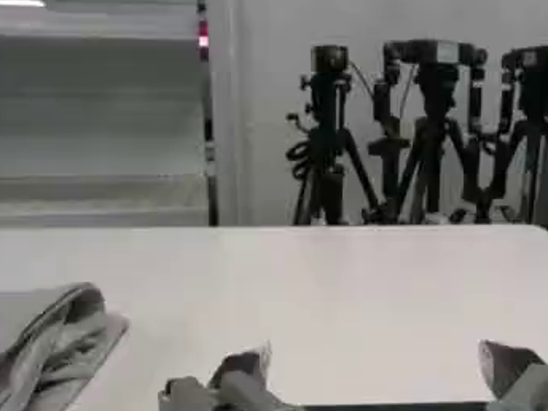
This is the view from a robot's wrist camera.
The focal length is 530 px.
Q1. Can you see whether the spot at pixel (230, 128) or the spot at pixel (305, 378) is farther from the camera?
A1. The spot at pixel (230, 128)

Q2. Depth order question: does the tripods located at (442, 120) come after the spot at pixel (373, 13) going away from the camera? Answer yes or no.
A2. No

Q3. Find the distance between the tripods located at (442, 120) and the spot at pixel (230, 128). No need to be exact. Write numbers in words.
A3. Five hundred fifty-eight millimetres

Q4. What's the range from the camera to the spot at pixel (311, 365)? No need to be exact. Write numbers in words.
A4. Three hundred sixty-three millimetres

